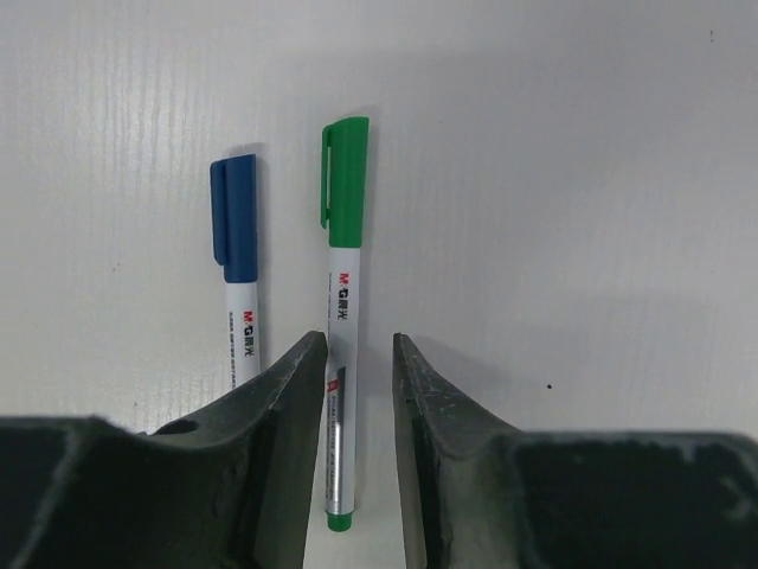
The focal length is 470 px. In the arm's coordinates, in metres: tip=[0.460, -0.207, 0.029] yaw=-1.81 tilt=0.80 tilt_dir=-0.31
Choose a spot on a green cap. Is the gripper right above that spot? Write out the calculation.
Green cap: at (346, 136)
Spot straight below the gripper: (378, 337)
Gap right in the picture: about -0.011 m
Gap up in the picture: about 0.067 m
Picture right, in the arm's axes = (cos(yaw), sin(yaw)) = (cos(-1.81), sin(-1.81)) = (-0.237, -0.972)
Picture up, in the arm's axes = (-sin(yaw), cos(yaw)) = (0.972, -0.237)
Move = gap right * picture right + gap up * picture up = -0.011 * (-0.237, -0.972) + 0.067 * (0.972, -0.237) = (0.068, -0.005) m
Target = tip + move = (0.460, -0.207) + (0.068, -0.005) = (0.528, -0.212) m
Distance to move = sqrt(0.068^2 + (-0.005)^2) = 0.068 m
Lined up (within 0.02 m)? 0.068 >= 0.02, so no
